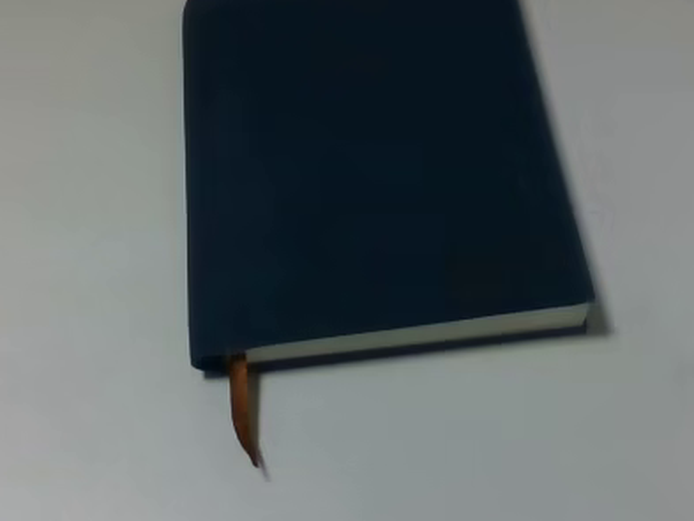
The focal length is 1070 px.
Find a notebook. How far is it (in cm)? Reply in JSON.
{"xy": [362, 159], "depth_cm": 44.9}
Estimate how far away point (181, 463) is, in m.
0.396
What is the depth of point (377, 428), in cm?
40.0
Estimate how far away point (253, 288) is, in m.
0.416
